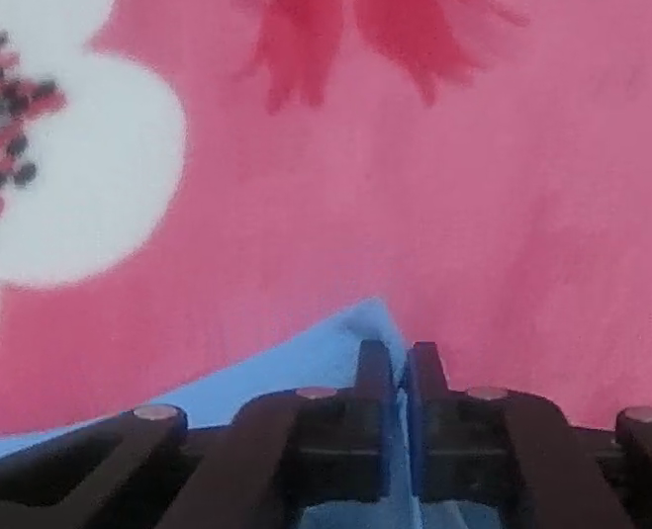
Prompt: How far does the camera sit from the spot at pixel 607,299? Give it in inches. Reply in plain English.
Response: The distance between the lens and the spot at pixel 607,299 is 7.9 in.

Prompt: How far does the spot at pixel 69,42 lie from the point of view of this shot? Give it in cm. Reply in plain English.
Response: The camera sees the spot at pixel 69,42 at a depth of 28.4 cm.

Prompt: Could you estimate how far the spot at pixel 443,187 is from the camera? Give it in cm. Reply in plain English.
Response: The distance between the lens and the spot at pixel 443,187 is 23.0 cm.

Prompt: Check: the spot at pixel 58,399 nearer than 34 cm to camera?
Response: Yes.

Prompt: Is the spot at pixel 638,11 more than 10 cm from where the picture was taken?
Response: Yes.

